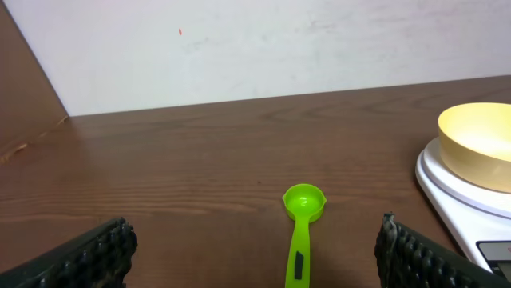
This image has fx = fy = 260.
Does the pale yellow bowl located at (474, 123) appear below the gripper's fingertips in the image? No.
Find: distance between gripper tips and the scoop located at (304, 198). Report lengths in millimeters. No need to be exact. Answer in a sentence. It measures 218 mm.
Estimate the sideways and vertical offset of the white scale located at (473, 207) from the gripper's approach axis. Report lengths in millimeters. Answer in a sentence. You'd move 212 mm right and 94 mm down.
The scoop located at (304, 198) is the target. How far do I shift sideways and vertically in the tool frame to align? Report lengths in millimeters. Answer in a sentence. Shift 55 mm right and 119 mm down.
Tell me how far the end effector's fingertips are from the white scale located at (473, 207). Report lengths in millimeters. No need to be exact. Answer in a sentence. I'd put it at 265 mm.
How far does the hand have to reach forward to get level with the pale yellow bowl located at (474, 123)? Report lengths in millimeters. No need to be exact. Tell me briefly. Still 213 mm.
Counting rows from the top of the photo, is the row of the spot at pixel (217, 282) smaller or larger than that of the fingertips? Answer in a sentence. The row number is larger for the spot at pixel (217, 282).
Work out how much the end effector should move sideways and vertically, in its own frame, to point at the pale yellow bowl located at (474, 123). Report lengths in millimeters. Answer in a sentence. Move 257 mm right and 39 mm down.
